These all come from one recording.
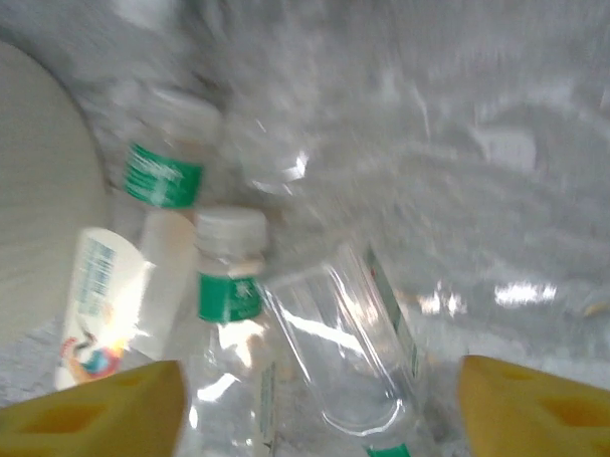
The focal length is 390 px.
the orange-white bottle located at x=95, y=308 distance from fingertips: 17.9 centimeters
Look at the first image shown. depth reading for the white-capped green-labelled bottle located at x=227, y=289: 21.2 centimeters
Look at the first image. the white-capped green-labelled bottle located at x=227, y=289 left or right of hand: left
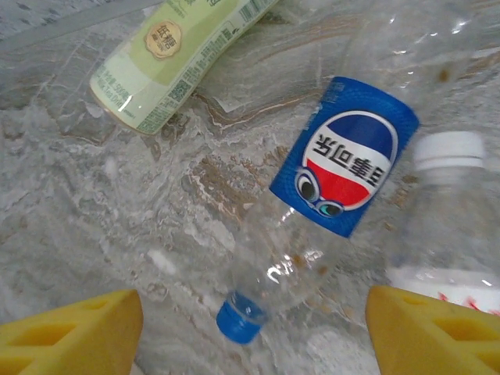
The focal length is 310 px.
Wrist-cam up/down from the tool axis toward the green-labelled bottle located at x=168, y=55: up
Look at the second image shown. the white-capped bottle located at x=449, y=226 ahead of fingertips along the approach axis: 4.9 centimeters
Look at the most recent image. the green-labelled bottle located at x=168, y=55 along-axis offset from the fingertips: 17.0 centimeters
